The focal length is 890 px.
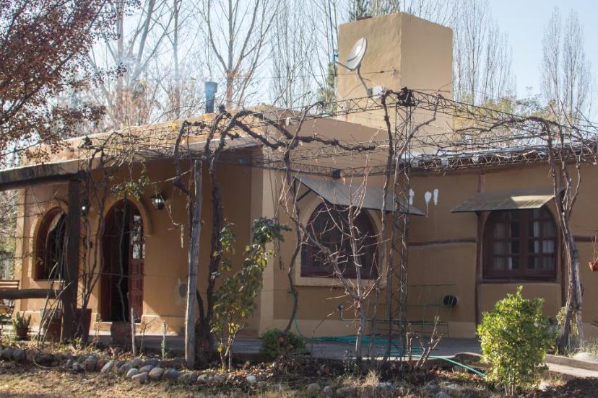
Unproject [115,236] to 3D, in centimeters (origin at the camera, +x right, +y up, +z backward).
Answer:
(-309, -64, -1503)

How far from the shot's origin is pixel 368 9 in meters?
24.3

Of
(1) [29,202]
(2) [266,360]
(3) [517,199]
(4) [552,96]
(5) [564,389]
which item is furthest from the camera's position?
(4) [552,96]

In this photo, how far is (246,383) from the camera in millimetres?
8584

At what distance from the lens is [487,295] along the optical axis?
46.4 feet

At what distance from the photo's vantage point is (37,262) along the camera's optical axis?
16264 millimetres

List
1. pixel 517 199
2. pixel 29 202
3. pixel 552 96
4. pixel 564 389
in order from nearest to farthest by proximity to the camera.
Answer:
1. pixel 564 389
2. pixel 517 199
3. pixel 29 202
4. pixel 552 96

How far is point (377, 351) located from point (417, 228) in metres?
4.29

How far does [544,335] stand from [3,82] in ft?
18.7

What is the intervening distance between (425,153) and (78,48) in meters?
6.66

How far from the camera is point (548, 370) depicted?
884cm

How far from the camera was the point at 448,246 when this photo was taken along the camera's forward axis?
1469cm

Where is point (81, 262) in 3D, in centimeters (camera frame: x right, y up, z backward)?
(-339, -99, -1397)

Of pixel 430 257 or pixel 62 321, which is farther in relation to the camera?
pixel 430 257

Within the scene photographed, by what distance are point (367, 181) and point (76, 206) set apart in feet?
16.8

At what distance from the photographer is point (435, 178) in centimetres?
1496

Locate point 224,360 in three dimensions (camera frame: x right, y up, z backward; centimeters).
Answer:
(-79, -174, -953)

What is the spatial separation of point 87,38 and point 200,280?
5.15 metres

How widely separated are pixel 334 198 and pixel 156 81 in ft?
40.0

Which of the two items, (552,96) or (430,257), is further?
(552,96)

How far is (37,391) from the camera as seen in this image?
8735 mm

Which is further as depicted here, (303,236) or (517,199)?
(517,199)

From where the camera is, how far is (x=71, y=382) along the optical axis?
9.20m
